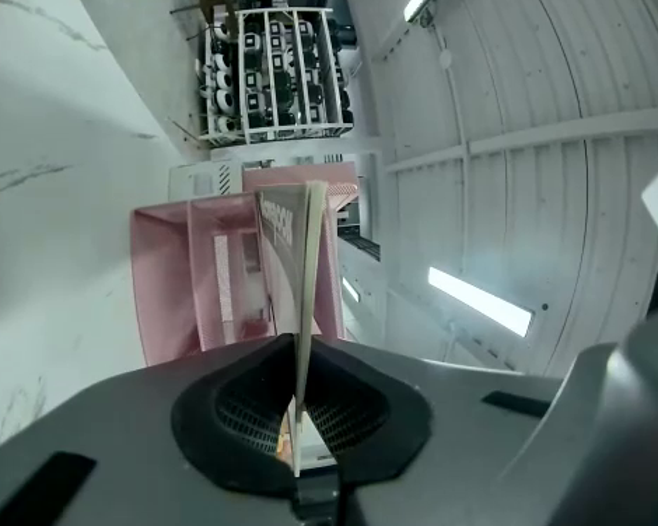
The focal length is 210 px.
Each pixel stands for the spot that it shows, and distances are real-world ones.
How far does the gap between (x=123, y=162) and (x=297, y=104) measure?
119.72 inches

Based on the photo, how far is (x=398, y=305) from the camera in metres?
3.761

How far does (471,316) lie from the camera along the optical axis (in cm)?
224.7

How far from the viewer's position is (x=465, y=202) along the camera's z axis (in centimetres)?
204.0

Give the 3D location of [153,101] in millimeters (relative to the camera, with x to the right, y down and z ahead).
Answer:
(-1372, -1267, 1020)

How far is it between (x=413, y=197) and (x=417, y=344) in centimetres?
227.1

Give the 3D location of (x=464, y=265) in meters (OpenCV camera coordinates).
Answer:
(1.532, 0.058, 2.274)

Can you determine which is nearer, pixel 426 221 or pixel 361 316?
pixel 426 221

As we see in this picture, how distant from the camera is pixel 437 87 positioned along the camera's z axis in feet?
6.260

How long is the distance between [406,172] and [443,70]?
1498mm

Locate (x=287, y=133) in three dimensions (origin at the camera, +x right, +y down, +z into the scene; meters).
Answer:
(-0.521, -1.752, 2.488)

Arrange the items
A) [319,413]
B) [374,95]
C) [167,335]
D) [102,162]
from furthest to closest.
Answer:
[374,95] → [167,335] → [102,162] → [319,413]

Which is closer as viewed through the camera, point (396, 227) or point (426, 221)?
point (426, 221)

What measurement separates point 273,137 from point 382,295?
321.9cm

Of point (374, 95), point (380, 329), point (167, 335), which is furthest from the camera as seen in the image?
point (380, 329)

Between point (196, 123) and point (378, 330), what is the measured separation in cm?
480.1

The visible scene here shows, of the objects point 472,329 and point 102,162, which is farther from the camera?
point 472,329

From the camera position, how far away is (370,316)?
194.11 inches

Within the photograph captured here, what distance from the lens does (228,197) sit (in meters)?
0.220

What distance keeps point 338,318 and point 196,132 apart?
2.752 m

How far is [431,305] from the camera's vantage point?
9.719 ft

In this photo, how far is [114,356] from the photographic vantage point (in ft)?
0.465

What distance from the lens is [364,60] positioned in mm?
2658
